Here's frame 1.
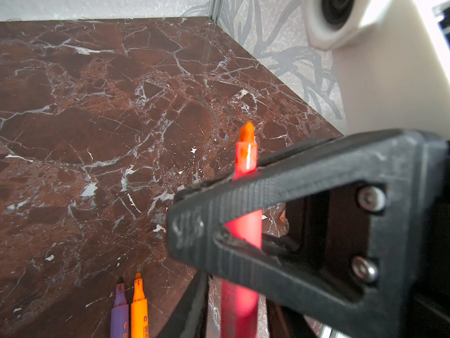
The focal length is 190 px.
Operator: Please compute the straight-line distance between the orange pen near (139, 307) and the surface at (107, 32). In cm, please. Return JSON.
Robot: {"result_cm": 51.4}
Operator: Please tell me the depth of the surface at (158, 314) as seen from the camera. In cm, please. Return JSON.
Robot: {"result_cm": 21.3}
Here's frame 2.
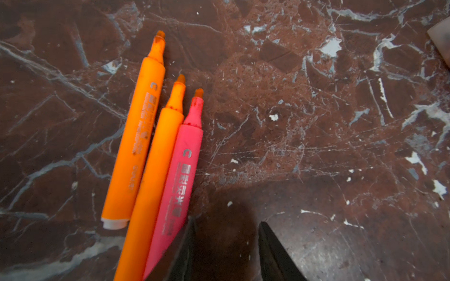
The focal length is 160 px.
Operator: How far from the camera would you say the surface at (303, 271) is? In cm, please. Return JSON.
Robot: {"result_cm": 10.0}
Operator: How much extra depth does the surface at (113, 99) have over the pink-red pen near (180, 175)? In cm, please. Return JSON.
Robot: {"result_cm": 2.2}
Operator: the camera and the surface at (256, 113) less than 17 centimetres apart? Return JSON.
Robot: {"result": true}
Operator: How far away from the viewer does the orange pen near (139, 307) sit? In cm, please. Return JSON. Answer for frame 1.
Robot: {"result_cm": 20.2}
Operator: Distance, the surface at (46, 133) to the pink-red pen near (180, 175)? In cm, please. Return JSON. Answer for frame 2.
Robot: {"result_cm": 9.6}
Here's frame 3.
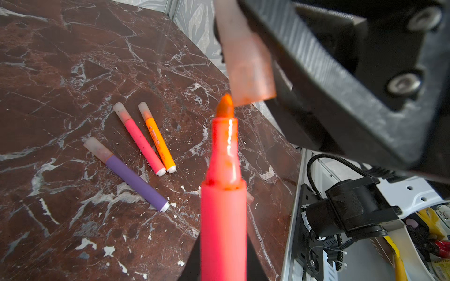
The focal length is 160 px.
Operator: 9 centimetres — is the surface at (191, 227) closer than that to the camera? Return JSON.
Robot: {"result": false}
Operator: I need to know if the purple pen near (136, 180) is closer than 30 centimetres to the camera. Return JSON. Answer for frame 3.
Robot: {"result": true}
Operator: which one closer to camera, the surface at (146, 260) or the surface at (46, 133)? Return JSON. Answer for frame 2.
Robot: {"result": "surface at (146, 260)"}
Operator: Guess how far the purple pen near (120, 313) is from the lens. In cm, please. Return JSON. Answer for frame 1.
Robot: {"result_cm": 19.6}
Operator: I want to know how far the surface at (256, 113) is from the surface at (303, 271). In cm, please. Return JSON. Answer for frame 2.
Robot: {"result_cm": 9.9}
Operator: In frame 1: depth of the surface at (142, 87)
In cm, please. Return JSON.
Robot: {"result_cm": 38.8}
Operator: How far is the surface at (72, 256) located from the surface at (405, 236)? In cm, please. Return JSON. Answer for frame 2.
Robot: {"result_cm": 20.9}
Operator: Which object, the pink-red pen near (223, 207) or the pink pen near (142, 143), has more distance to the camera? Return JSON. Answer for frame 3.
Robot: {"result": "pink pen"}
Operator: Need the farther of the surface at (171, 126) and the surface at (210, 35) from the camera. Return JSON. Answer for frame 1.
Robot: {"result": "surface at (210, 35)"}
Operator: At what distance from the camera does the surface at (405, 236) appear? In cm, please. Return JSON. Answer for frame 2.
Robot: {"result_cm": 10.7}
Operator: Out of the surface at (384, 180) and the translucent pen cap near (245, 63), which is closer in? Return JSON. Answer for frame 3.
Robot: {"result": "translucent pen cap near (245, 63)"}
